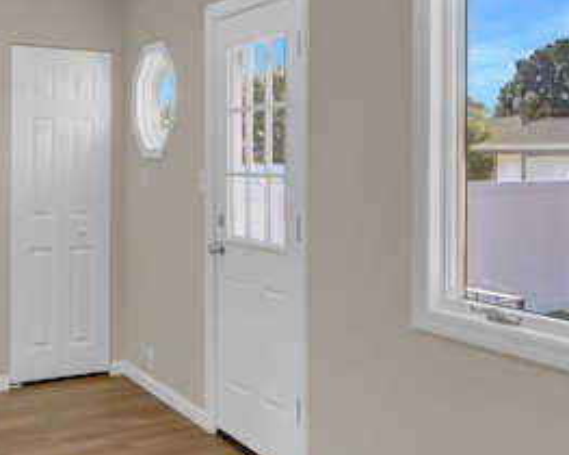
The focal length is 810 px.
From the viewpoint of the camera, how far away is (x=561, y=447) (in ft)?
7.33

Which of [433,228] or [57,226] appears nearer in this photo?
[433,228]

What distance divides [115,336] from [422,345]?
10.2 ft

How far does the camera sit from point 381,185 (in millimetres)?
2899

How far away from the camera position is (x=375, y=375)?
9.83 feet

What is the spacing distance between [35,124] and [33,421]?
5.79 feet

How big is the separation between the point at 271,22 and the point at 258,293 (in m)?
1.24

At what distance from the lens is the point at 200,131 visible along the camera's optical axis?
4281mm

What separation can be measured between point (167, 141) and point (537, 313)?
2781 millimetres

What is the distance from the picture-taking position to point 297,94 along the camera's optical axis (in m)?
3.39

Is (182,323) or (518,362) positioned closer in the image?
(518,362)

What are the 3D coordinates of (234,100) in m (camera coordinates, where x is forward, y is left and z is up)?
(3.96, 0.24, 0.63)

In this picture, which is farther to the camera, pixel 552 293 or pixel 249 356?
pixel 249 356

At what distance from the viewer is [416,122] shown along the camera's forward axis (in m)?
2.68

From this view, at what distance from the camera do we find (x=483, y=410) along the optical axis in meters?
2.50

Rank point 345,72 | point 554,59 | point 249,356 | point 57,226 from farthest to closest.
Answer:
point 57,226, point 249,356, point 345,72, point 554,59

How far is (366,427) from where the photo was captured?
3.06 meters

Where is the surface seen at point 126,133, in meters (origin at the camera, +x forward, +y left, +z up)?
(5.28, 1.02, 0.62)

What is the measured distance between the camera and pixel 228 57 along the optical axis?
3993 millimetres

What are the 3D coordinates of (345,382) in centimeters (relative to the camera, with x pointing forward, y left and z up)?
(318, -24, -58)

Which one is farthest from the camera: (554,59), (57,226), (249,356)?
(57,226)

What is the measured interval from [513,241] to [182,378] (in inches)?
101

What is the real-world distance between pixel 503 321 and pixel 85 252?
3412mm
